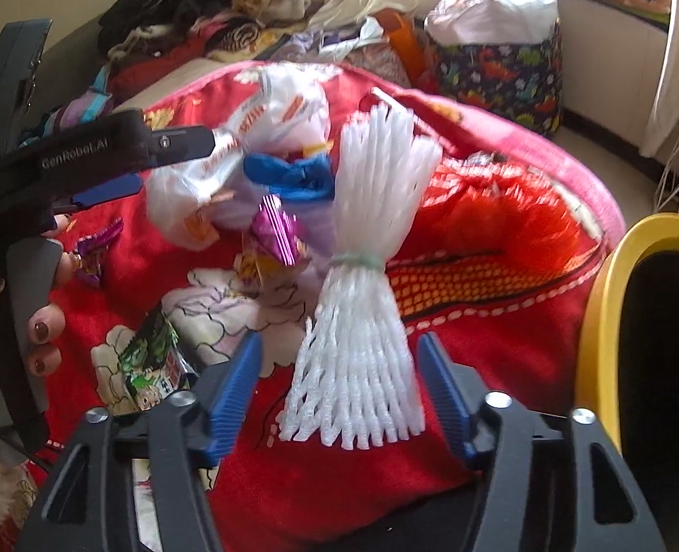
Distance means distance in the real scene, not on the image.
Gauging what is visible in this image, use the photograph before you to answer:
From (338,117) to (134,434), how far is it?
29.0 cm

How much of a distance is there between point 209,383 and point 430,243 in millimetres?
134

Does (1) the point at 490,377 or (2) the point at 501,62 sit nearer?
(1) the point at 490,377

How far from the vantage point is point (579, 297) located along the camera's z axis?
14.3 cm

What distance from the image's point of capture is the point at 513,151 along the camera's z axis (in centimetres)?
22.8

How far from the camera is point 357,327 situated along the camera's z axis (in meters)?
0.113

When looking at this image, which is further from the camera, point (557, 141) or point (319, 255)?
point (557, 141)

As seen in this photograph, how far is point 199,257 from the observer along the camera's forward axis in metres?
0.205

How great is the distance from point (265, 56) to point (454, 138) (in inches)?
57.71

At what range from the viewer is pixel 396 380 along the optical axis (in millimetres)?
110

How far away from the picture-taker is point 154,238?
215 millimetres

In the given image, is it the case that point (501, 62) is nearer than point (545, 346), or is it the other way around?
point (545, 346)

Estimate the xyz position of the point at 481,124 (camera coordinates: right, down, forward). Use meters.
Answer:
(0.143, -0.150, 0.263)

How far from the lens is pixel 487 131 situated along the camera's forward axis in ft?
0.829

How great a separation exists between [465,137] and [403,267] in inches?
5.36

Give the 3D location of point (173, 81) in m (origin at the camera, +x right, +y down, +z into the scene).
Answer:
(-0.626, -0.717, 0.878)

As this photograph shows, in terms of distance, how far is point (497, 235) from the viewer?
146 mm
